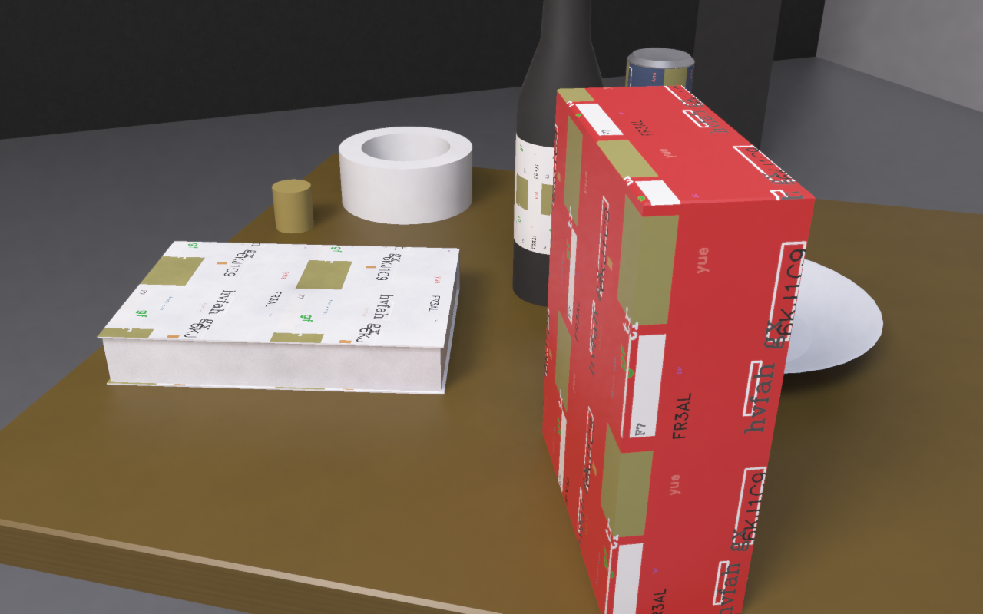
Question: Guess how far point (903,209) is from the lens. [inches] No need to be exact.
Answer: 33

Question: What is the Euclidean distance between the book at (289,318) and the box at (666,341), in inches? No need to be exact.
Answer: 12

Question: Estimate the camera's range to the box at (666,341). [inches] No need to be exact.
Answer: 14

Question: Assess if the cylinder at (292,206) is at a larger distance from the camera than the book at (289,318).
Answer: Yes.

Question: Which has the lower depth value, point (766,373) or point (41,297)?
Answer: point (766,373)

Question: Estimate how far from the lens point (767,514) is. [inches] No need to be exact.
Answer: 19

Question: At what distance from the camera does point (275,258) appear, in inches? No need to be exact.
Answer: 26

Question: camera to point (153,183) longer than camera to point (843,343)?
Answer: Yes.

